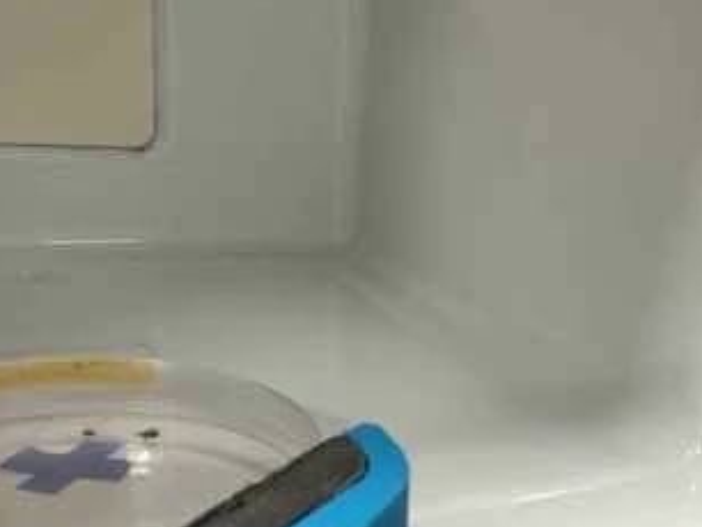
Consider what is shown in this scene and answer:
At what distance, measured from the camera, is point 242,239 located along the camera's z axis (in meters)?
0.423

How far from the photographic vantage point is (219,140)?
1.347ft

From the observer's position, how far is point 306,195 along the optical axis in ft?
1.392

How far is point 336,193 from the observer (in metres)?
0.426

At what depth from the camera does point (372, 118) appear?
0.409m

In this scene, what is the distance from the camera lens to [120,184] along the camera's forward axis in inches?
16.01

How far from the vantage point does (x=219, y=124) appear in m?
0.409

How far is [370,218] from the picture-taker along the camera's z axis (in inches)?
16.38

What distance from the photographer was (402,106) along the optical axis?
0.388 m
